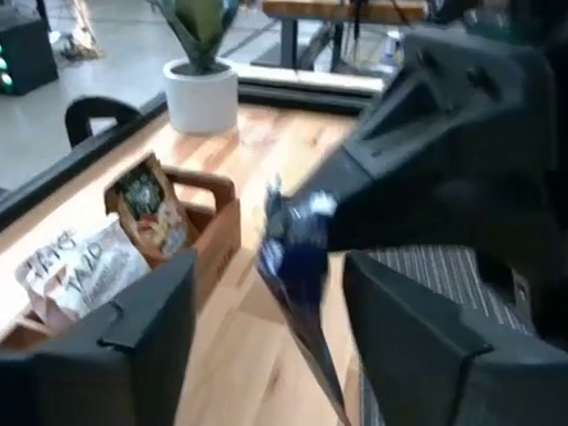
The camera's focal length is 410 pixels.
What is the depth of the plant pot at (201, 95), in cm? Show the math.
Physical span ≈ 9.5 cm
Opposite edges: (166, 96), (236, 96)
Span in pixels = 236 - 166 = 70 px
Distance = focal length × physical span / span in pixels = 410 × 9.5 / 70 = 55.6 cm
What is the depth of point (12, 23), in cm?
292.6
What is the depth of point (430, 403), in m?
0.067
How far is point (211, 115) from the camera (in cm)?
55.4
